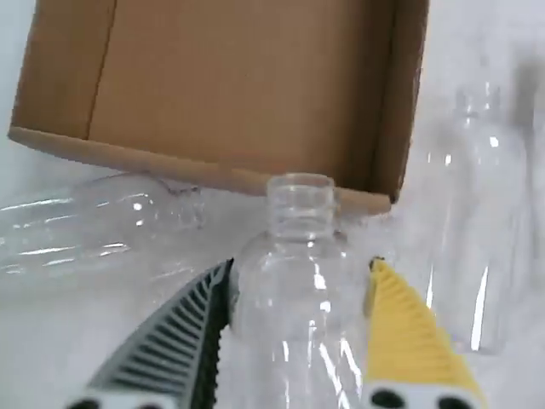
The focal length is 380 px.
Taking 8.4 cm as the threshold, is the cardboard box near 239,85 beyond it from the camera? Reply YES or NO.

YES.

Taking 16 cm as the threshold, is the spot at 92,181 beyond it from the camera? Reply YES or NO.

YES.

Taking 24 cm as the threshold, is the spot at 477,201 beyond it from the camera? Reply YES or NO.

NO.

